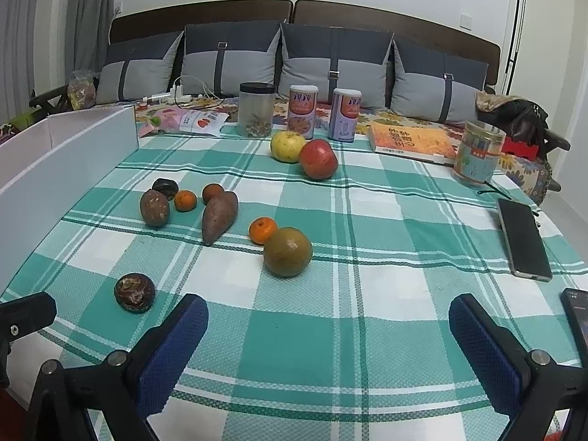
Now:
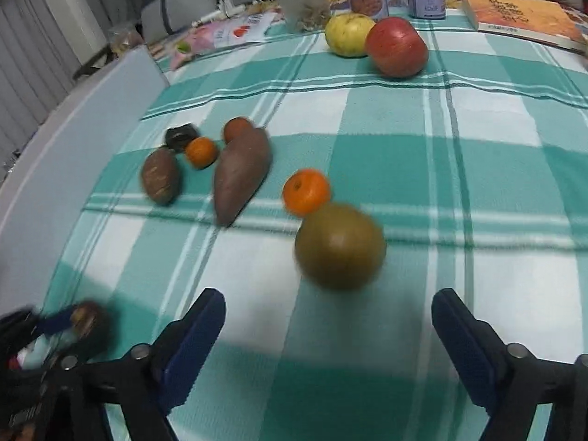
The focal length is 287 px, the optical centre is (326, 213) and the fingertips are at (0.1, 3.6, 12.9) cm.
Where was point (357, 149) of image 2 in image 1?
[289, 215]
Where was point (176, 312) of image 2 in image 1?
[170, 292]
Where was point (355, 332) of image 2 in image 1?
[296, 296]
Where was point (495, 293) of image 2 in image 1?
[371, 281]
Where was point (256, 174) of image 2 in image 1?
[230, 218]
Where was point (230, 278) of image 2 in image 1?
[213, 272]
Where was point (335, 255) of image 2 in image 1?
[289, 247]
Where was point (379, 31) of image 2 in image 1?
[309, 148]
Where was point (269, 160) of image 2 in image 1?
[236, 214]
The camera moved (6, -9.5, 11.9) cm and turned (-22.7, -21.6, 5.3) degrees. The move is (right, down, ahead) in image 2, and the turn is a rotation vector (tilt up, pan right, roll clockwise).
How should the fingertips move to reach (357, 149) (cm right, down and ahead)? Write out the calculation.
Match in image 1: (289, 215)
Lens distortion: small
With the camera's turn undone = (289, 215) rotated by (22.7, 21.6, -5.3) degrees = (396, 91)
Disparity in y = 91 - 149 = -58 px
Pixels from centre = 91 - 213 = -122 px
Depth = (focal length * move down - pixels from centre * move ahead) / disparity = (287 * (-9.5) - (-122) * 11.9) / (-58) = (-2726.5 - (-1451.8)) / (-58) = -1274.7 / (-58) = 22.0 cm
Right of the camera = (x - centre x) * depth / focal length = (357 - 326) * 22.0 / 287 = 2.4 cm
Down from the camera = (y - centre y) * depth / focal length = (149 - 213) * 22.0 / 287 = -4.9 cm
From the fingertips = (right, down, depth) - fingertips = (2.4, -4.9, 22.0) - (0.1, 3.6, 12.9) = (2.3, -8.5, 9.1) cm
Would closing now pinch that exact spot? no
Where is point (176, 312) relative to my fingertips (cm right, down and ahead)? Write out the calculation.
Match in image 1: (170, 292)
Lens distortion: significant, but it mostly cancels in the depth
With the camera's turn undone = (170, 292) rotated by (22.7, 21.6, -5.3) degrees = (296, 180)
Disparity in y = 180 - 312 = -132 px
Pixels from centre = 180 - 213 = -33 px
Depth = (focal length * move down - pixels from centre * move ahead) / disparity = (287 * (-9.5) - (-33) * 11.9) / (-132) = (-2726.5 - (-392.7)) / (-132) = -2333.8 / (-132) = 17.7 cm
Right of the camera ~ -10.9 cm
Down from the camera ~ 7.2 cm
From the fingertips = (right, down, depth) - fingertips = (-10.9, 7.2, 17.7) - (0.1, 3.6, 12.9) = (-11.0, 3.6, 4.8) cm
Would closing now pinch that exact spot? no
